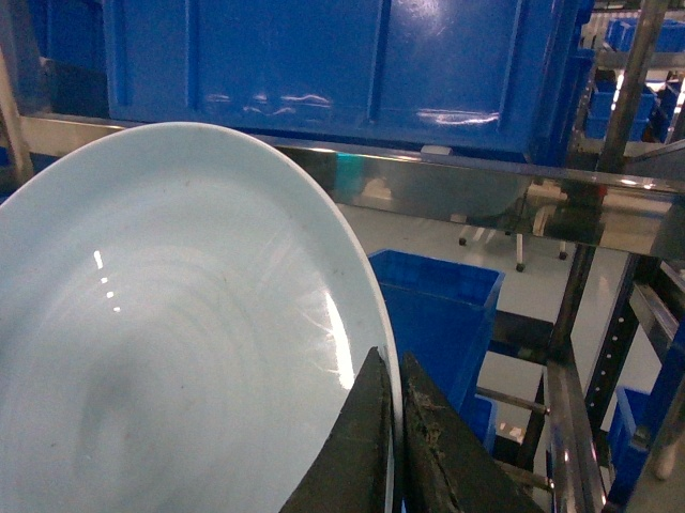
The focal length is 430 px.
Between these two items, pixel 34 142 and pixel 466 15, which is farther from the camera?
pixel 34 142

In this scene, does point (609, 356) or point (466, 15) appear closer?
point (466, 15)

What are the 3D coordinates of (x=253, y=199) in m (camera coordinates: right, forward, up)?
(-0.028, 0.128, 0.020)

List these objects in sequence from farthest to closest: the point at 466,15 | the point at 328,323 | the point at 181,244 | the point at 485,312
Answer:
the point at 485,312 > the point at 466,15 > the point at 181,244 > the point at 328,323

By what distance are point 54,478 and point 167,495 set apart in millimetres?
39

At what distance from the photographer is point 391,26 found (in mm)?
321

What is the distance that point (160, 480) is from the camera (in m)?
0.121

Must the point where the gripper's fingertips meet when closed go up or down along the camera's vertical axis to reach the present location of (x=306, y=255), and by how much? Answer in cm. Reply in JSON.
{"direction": "up", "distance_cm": 2.6}

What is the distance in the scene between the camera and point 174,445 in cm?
12.3

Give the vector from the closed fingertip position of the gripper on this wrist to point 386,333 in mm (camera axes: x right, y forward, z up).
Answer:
(-1, -9, 8)

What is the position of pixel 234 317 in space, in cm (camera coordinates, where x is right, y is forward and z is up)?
(-3.4, 12.7, -1.5)

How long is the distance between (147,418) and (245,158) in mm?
83

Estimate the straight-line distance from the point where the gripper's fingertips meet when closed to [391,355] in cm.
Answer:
1.1

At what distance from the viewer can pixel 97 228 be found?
0.492 feet

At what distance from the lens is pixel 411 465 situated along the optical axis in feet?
0.261

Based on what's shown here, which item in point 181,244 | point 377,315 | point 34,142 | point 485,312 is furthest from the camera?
point 485,312

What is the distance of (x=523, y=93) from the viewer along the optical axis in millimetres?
294

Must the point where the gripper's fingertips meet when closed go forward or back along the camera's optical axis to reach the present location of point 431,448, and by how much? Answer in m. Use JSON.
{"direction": "back", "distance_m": 0.031}

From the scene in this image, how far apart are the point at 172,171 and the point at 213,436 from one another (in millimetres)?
83

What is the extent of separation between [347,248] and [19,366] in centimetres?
12.2

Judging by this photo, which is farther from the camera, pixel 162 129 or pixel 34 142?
pixel 34 142

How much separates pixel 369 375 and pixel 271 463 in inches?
1.80

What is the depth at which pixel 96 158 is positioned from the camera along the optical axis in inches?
5.56

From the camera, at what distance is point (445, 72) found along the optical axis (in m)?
0.313

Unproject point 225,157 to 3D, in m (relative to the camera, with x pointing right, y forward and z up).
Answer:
(-0.037, 0.127, 0.032)

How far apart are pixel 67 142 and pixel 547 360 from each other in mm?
1016

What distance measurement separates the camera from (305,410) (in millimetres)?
111
